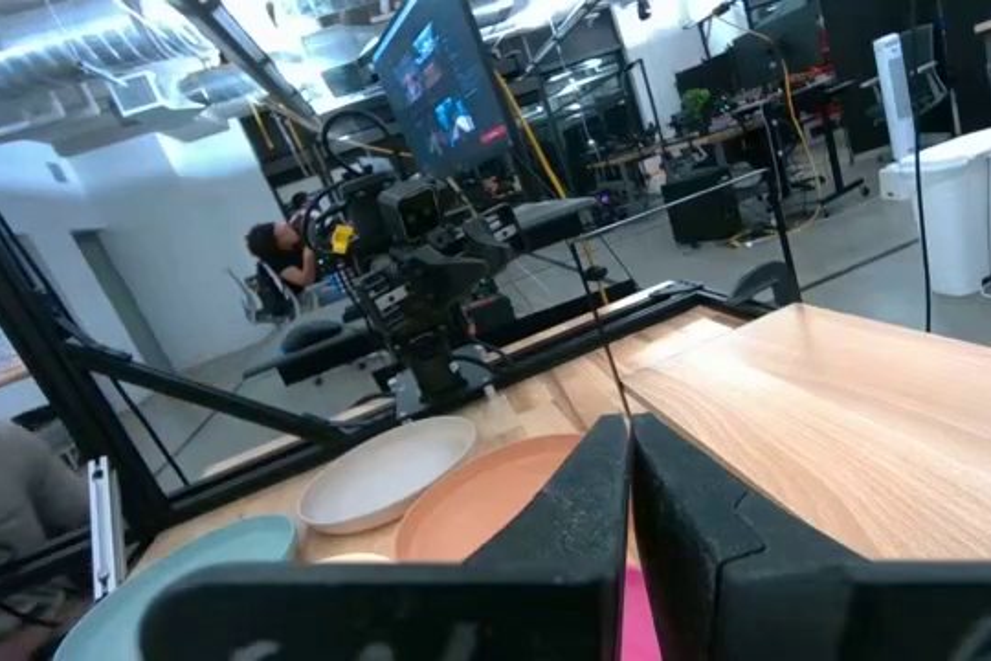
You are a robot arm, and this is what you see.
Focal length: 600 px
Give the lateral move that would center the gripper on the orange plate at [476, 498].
9.9 centimetres to the left

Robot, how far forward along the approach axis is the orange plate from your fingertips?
33.4 centimetres

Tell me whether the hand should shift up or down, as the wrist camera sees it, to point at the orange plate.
down

